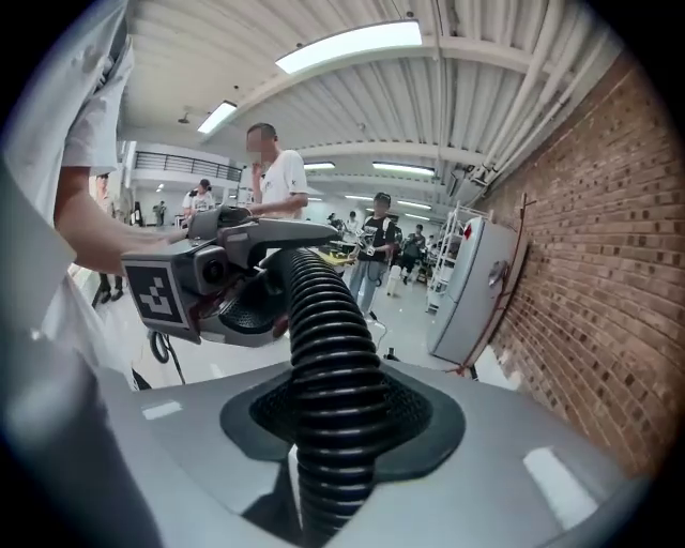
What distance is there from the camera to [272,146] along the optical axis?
0.89 m

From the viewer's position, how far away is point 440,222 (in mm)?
4587

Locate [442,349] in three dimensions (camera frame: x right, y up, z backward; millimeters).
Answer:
(1062, -756, -1502)

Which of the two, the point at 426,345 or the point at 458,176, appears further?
the point at 458,176

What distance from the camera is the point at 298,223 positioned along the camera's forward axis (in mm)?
133

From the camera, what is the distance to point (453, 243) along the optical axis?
2.49 metres

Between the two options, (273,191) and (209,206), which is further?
(209,206)

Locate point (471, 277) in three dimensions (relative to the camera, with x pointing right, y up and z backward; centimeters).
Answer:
(119.6, 1.3, -128.7)

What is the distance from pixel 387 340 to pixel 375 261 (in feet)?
3.10

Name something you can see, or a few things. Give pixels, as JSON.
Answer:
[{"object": "hose", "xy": [331, 353]}]

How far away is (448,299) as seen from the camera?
1.59 meters

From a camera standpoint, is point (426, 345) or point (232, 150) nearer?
point (426, 345)

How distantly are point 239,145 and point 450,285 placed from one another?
5.03 meters

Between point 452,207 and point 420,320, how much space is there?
4.16 meters

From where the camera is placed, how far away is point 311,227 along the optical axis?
13.5cm

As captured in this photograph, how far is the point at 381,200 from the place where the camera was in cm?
175.0

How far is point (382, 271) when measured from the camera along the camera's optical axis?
6.630 ft

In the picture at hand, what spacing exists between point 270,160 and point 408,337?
225.9 cm
